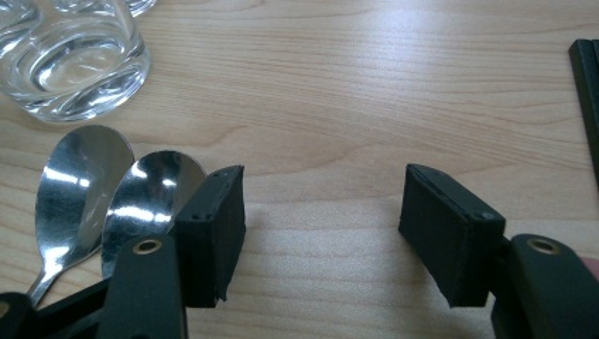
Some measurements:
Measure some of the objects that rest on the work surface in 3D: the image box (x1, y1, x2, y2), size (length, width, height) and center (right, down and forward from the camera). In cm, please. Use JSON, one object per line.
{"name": "black plastic object", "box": [398, 164, 506, 307], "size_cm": [4.2, 1.4, 3.2], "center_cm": [4.2, 1.7, 9.0]}
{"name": "silver metal spoon", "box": [27, 126, 134, 307], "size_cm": [5.8, 2.5, 2.1], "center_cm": [-7.8, 1.5, 10.5]}

